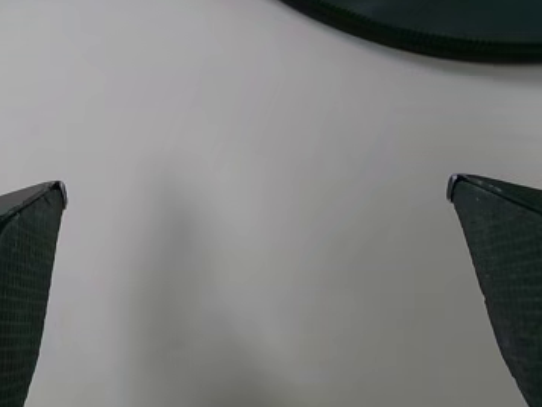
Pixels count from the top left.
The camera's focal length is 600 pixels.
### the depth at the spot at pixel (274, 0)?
20.4 cm.

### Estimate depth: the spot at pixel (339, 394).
13.7 cm.

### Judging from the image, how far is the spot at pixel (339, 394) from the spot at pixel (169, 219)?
5.9 cm.

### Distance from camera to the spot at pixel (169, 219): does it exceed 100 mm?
Yes.

